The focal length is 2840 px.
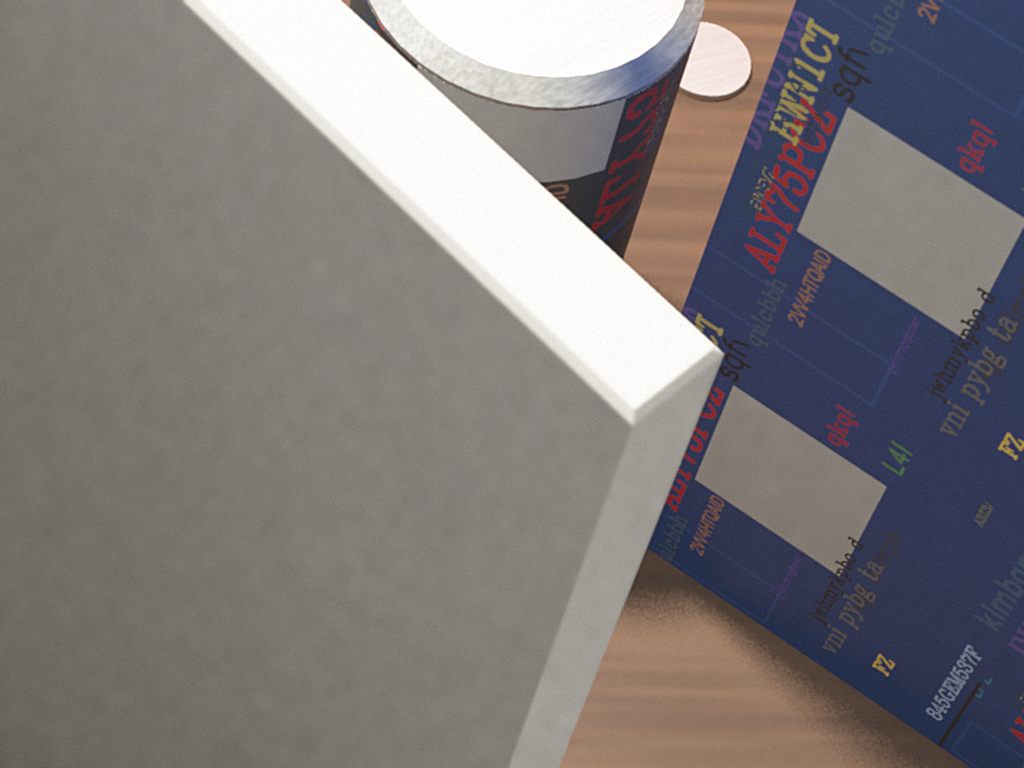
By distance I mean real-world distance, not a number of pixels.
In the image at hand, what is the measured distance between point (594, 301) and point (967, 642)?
0.917 feet

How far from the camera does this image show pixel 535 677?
344 millimetres

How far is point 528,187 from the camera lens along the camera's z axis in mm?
307

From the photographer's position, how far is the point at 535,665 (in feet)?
1.12

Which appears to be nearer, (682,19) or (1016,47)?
(1016,47)

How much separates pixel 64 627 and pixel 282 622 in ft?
0.27

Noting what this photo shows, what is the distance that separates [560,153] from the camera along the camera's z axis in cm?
53.0

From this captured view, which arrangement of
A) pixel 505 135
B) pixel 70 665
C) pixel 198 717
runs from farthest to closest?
pixel 505 135
pixel 70 665
pixel 198 717

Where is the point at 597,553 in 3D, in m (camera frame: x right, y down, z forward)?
(0.010, 0.019, 0.320)

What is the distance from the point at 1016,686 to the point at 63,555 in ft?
0.68

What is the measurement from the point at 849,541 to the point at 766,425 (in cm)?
3.1

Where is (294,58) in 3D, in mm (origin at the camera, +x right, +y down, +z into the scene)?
(-24, -36, 311)

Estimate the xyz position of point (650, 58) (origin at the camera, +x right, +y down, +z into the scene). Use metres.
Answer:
(0.026, -0.060, 0.523)

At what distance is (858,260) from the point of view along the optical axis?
0.50 metres

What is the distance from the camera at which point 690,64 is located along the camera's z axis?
679 mm

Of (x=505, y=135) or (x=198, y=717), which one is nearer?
(x=198, y=717)

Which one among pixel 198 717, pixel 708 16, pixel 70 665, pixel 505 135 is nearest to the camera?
pixel 198 717

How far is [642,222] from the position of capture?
0.65 meters

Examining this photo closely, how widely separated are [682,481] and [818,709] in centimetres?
5.8

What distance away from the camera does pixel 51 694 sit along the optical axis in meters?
0.49

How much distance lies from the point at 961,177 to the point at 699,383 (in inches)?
7.11

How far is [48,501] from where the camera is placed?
0.44m
